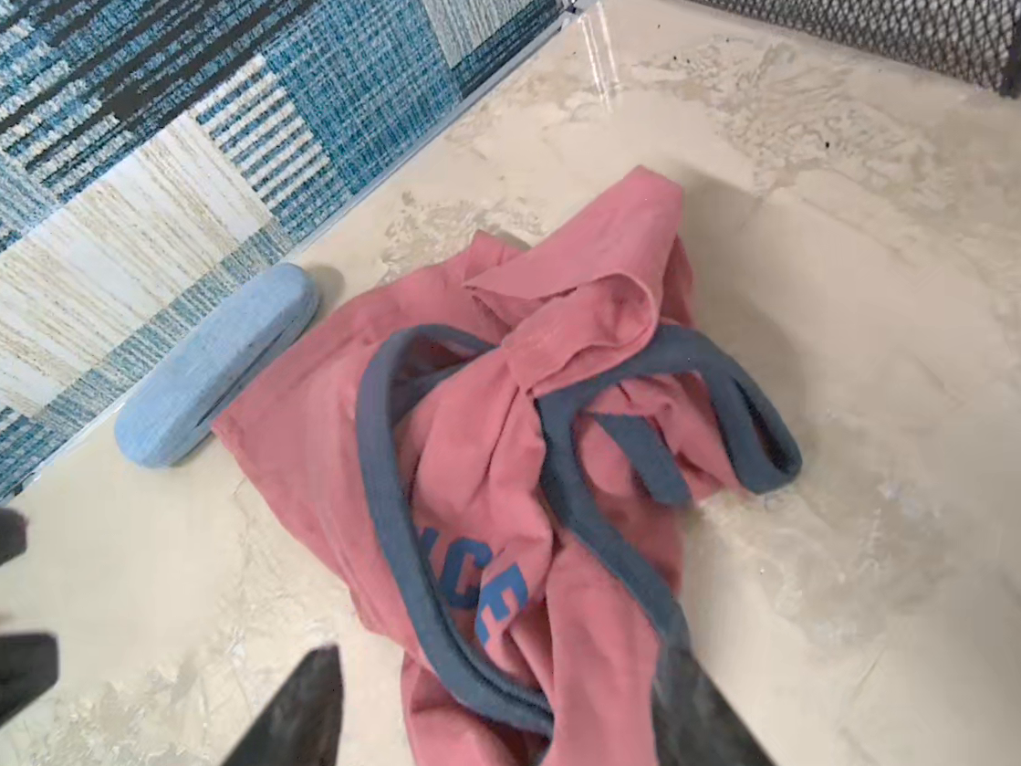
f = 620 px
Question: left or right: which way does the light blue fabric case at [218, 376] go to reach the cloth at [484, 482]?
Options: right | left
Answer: right

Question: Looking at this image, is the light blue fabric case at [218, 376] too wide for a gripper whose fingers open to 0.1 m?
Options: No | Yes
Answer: No

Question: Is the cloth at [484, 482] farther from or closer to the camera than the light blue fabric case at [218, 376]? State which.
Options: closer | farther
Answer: closer

